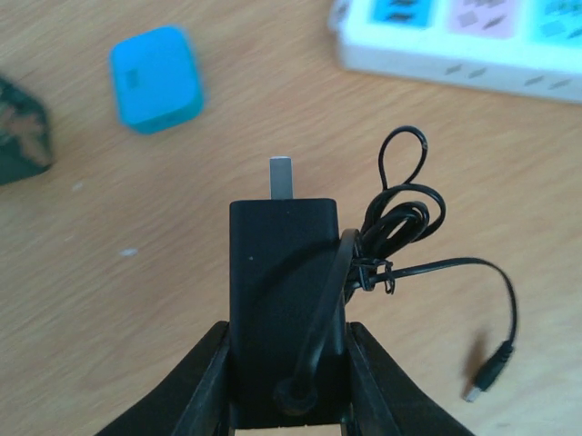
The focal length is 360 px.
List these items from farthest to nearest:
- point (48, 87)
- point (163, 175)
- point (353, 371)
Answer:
point (48, 87)
point (163, 175)
point (353, 371)

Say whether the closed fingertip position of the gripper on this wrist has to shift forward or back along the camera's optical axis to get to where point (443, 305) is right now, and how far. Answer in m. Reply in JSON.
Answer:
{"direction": "forward", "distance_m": 0.093}

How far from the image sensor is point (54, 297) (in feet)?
0.718

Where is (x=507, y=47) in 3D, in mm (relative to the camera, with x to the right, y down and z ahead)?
(115, -88, 185)

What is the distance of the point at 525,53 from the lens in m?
0.183

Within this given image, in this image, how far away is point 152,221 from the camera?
221 mm

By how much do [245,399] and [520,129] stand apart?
210mm

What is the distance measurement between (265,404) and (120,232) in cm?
17.7

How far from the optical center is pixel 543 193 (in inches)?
7.63

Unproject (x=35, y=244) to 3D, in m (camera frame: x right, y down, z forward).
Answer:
(-0.163, 0.019, 0.229)

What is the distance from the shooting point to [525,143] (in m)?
0.201

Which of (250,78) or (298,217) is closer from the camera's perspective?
(298,217)

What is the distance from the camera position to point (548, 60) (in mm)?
180

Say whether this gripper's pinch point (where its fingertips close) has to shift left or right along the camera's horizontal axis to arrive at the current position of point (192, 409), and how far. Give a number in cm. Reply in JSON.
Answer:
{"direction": "left", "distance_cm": 1.7}

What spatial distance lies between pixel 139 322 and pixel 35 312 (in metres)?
0.070

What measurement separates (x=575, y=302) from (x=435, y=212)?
81mm

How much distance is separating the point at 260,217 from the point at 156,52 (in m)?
0.192

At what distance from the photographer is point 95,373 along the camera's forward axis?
0.671 feet

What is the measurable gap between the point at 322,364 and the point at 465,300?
136mm

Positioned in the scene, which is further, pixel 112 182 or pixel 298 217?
pixel 112 182

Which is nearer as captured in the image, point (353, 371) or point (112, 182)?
point (353, 371)

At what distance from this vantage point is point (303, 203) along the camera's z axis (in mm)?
91

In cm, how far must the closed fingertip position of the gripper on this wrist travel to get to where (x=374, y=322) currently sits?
10.8

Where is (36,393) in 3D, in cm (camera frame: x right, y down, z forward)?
(-14.7, 10.5, 20.7)

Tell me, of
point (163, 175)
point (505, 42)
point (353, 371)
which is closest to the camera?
point (353, 371)

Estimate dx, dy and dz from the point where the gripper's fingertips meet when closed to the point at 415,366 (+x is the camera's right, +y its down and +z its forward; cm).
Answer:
(6.5, 4.5, 8.8)

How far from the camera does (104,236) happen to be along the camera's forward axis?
223 millimetres
